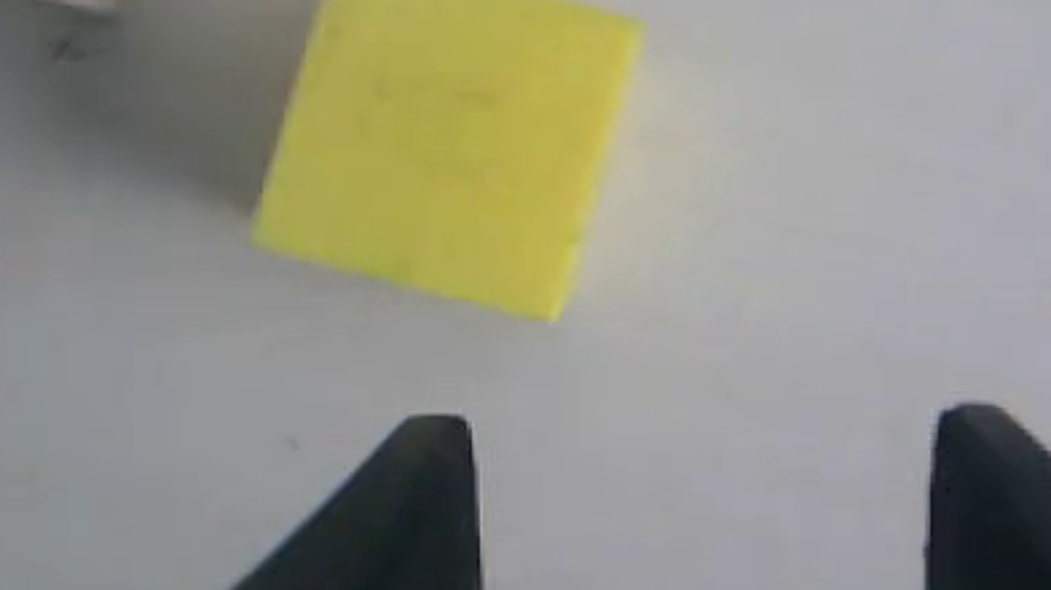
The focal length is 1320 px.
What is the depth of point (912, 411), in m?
0.310
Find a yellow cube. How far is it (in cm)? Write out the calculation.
Position in the image: (457, 97)
Endpoints: (297, 90), (599, 175)
Size in pixels = sqrt((599 - 297)**2 + (175 - 90)**2) = 314 px
Physical size ~ 5.9 cm
Depth = focal length * physical size / size in pixels = 1320 * 5.9 / 314 = 24.8 cm
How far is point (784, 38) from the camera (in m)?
0.313
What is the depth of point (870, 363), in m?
0.310
